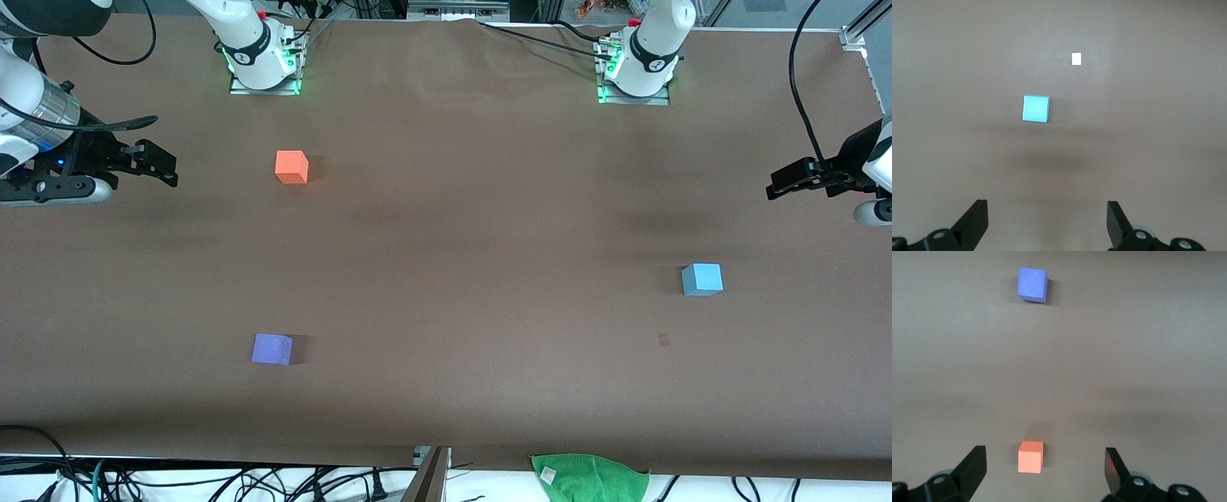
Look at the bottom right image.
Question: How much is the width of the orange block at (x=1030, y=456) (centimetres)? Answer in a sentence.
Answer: The orange block at (x=1030, y=456) is approximately 6.6 cm in width.

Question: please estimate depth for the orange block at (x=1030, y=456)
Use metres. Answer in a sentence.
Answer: The orange block at (x=1030, y=456) has a depth from the camera of 0.530 m.

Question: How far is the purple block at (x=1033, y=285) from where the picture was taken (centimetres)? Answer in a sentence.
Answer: In camera coordinates, the purple block at (x=1033, y=285) has a depth of 45.2 cm.

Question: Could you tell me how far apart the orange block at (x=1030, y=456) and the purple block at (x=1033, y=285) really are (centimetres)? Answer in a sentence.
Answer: The orange block at (x=1030, y=456) and the purple block at (x=1033, y=285) are 42.3 cm apart.

